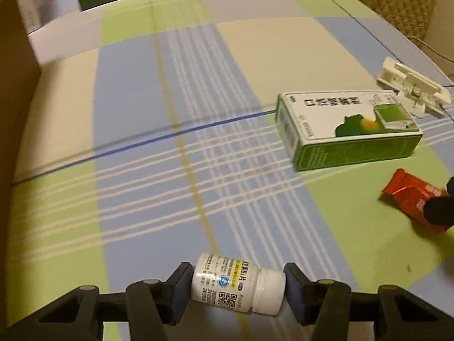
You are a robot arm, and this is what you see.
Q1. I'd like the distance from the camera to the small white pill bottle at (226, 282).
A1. 13 centimeters

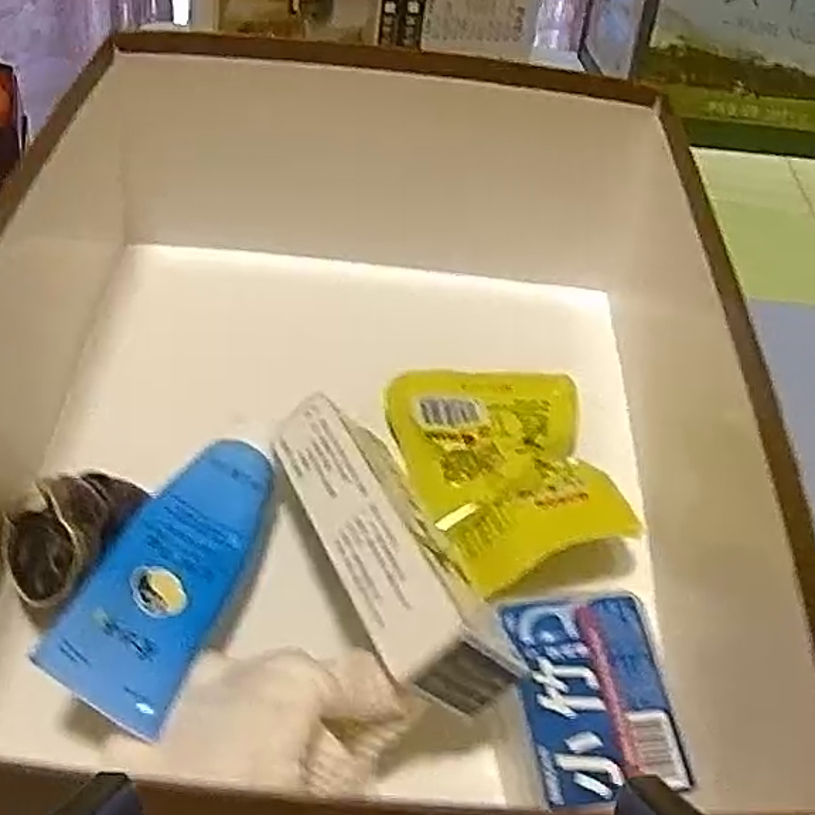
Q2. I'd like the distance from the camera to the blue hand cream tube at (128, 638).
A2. 31 centimeters

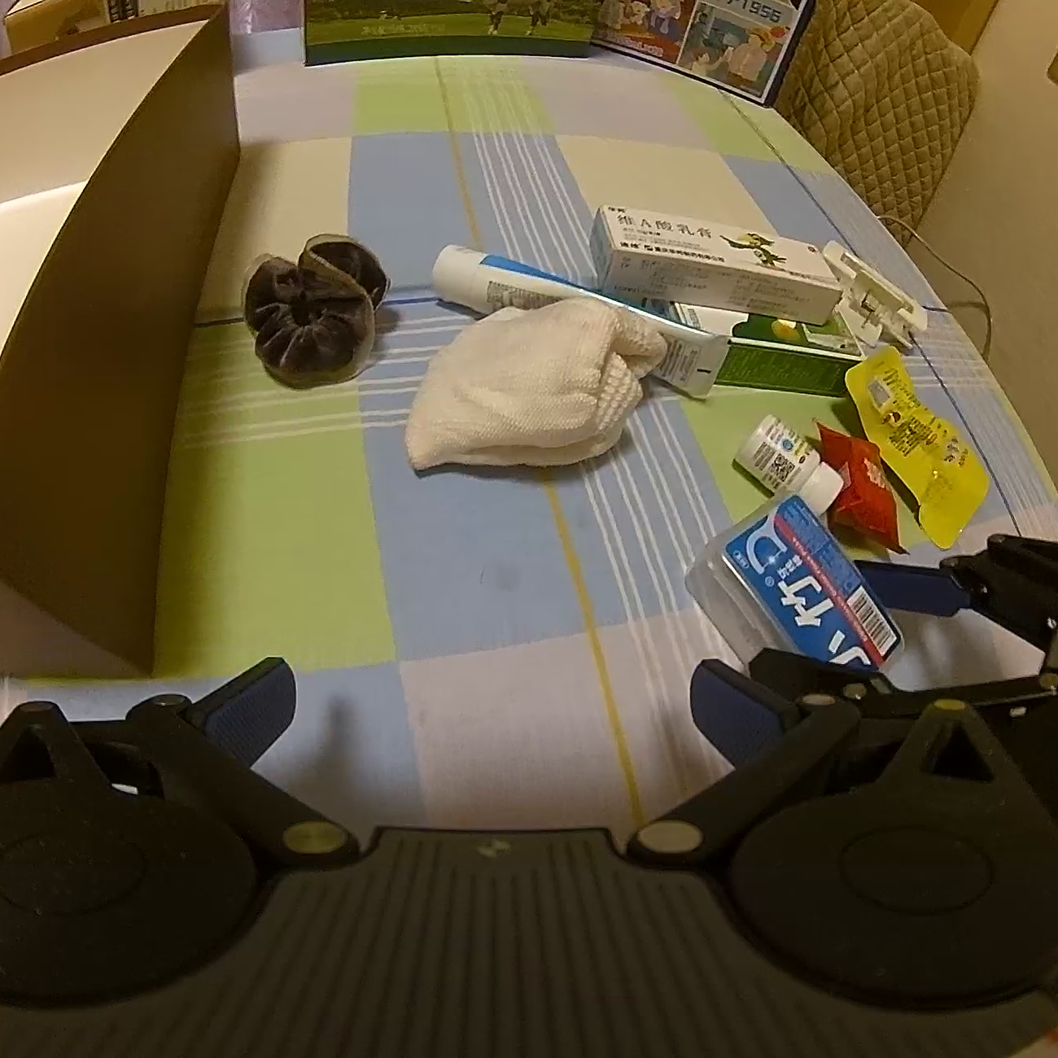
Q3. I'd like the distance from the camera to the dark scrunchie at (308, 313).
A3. 23 centimeters

